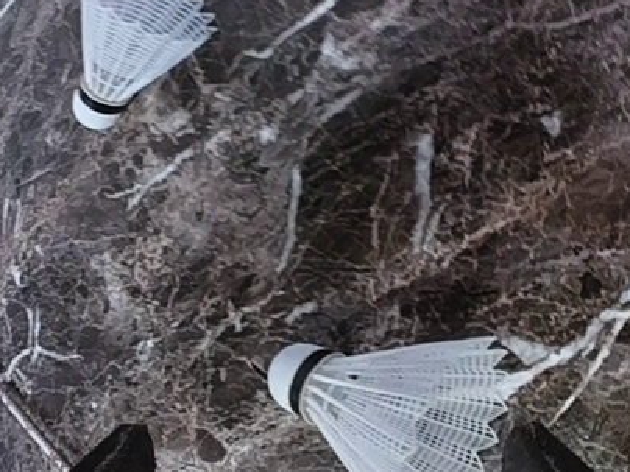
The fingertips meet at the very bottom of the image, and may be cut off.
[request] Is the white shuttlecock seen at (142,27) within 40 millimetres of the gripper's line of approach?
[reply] no
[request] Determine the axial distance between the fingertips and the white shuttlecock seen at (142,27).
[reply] 14.5 centimetres
